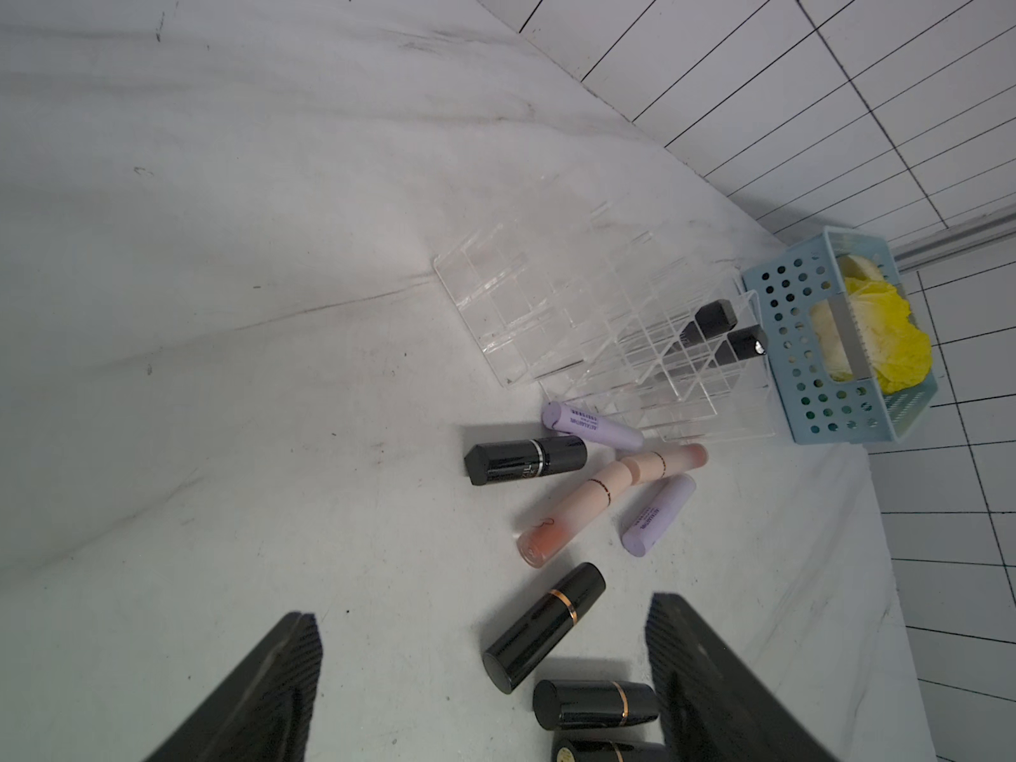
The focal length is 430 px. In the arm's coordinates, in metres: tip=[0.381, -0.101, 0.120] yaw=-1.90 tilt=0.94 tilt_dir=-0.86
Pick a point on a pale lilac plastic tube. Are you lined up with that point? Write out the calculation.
Pale lilac plastic tube: at (655, 519)
Spot straight below the gripper: (315, 580)
Gap right in the image: about 0.225 m
Gap up in the image: about 0.023 m
Image right, in the arm's axes = (cos(yaw), sin(yaw)) = (cos(-1.90), sin(-1.90)) = (-0.323, -0.946)
Image up, in the arm's axes = (-sin(yaw), cos(yaw)) = (0.946, -0.323)
Move = gap right * image right + gap up * image up = 0.225 * (-0.323, -0.946) + 0.023 * (0.946, -0.323) = (-0.051, -0.220) m
Target = tip + move = (0.381, -0.101) + (-0.051, -0.220) = (0.330, -0.321) m
Length of the move = sqrt((-0.051)^2 + (-0.220)^2) = 0.226 m
Lined up (within 0.02 m)? 0.226 >= 0.02, so no
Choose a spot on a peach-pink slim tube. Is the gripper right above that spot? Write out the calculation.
Peach-pink slim tube: at (647, 467)
Spot straight below the gripper: (315, 580)
Gap right in the image: about 0.218 m
Gap up in the image: about 0.055 m
Image right, in the arm's axes = (cos(yaw), sin(yaw)) = (cos(-1.90), sin(-1.90)) = (-0.323, -0.946)
Image up, in the arm's axes = (-sin(yaw), cos(yaw)) = (0.946, -0.323)
Move = gap right * image right + gap up * image up = 0.218 * (-0.323, -0.946) + 0.055 * (0.946, -0.323) = (-0.018, -0.224) m
Target = tip + move = (0.381, -0.101) + (-0.018, -0.224) = (0.363, -0.325) m
Length of the move = sqrt((-0.018)^2 + (-0.224)^2) = 0.225 m
Lined up (within 0.02 m)? 0.225 >= 0.02, so no
